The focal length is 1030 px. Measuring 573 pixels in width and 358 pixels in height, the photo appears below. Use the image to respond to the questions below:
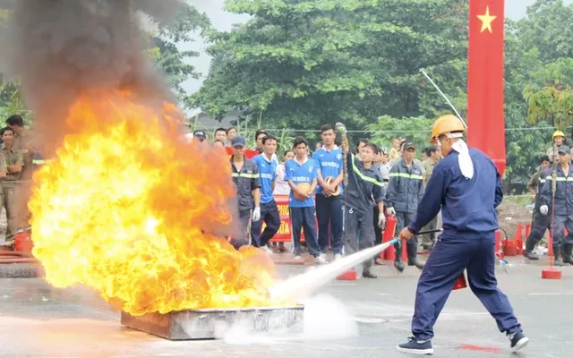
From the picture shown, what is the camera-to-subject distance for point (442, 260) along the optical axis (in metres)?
8.05

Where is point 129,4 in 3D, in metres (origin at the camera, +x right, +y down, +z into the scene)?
(-1.44, -1.59, 9.39)

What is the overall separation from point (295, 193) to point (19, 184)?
4.03 m

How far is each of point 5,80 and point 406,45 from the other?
34.1m

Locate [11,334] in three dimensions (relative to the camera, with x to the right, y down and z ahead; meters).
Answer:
(-2.23, 1.26, 8.34)

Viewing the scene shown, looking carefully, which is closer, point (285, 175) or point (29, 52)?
point (29, 52)

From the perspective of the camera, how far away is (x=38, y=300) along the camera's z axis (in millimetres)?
10875

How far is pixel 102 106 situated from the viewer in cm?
891

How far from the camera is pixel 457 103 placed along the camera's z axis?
133 feet

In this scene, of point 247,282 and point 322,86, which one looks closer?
point 247,282

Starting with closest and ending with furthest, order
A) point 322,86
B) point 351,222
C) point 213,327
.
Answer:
point 213,327 → point 351,222 → point 322,86

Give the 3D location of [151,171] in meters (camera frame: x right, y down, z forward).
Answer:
(-1.13, -0.06, 8.61)

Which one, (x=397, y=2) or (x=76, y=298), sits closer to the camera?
(x=76, y=298)

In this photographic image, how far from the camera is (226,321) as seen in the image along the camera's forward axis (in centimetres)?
809

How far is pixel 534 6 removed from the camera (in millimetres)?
68125

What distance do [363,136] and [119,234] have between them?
31.1 metres

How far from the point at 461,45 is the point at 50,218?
35658 millimetres

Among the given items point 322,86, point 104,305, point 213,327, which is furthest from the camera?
point 322,86

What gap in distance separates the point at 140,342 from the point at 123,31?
9.73 ft

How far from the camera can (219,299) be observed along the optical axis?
8258 millimetres

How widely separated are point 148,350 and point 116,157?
5.98 ft

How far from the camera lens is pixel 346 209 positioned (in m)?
14.1

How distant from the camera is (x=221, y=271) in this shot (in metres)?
8.39
